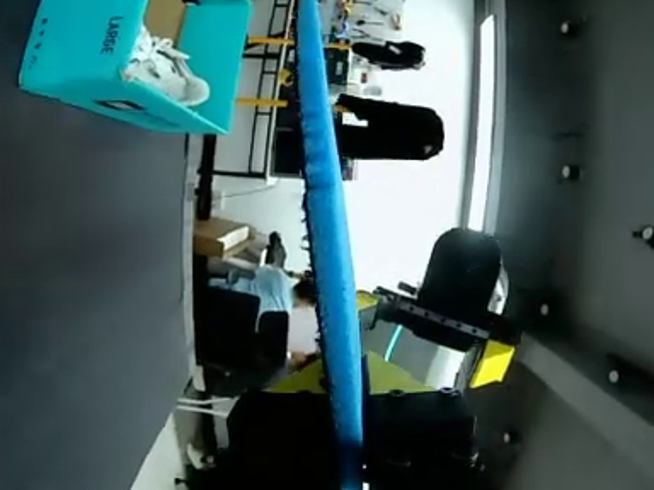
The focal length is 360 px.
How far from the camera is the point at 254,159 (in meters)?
3.139

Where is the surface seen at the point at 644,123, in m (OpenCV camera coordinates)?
(2.252, -0.825, 1.698)

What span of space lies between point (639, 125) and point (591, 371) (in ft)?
5.993

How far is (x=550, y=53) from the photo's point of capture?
2.636 m

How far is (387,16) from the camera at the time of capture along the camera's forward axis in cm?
294.5

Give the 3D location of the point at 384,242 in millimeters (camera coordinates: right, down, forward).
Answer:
(525, -21, 3293)

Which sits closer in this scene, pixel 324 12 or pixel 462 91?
pixel 324 12

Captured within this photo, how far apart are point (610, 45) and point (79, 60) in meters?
3.353

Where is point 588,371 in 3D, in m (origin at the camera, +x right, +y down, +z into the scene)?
(1.810, 0.945, 1.932)

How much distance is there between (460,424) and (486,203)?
3148 millimetres

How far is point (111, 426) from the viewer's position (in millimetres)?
491

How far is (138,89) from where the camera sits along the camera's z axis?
29.4cm

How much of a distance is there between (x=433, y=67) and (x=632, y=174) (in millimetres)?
2099

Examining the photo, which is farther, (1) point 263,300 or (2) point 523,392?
(2) point 523,392

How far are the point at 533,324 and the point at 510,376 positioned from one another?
608 mm

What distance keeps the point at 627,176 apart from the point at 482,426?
281.5 centimetres

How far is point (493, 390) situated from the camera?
10.414ft

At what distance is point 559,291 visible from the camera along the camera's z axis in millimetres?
2769

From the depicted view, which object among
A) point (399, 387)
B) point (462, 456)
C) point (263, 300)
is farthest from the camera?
point (263, 300)

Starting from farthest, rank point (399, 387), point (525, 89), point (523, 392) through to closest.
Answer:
point (523, 392)
point (525, 89)
point (399, 387)

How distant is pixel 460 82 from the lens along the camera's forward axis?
10.200 ft

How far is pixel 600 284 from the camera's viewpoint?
2.218 meters
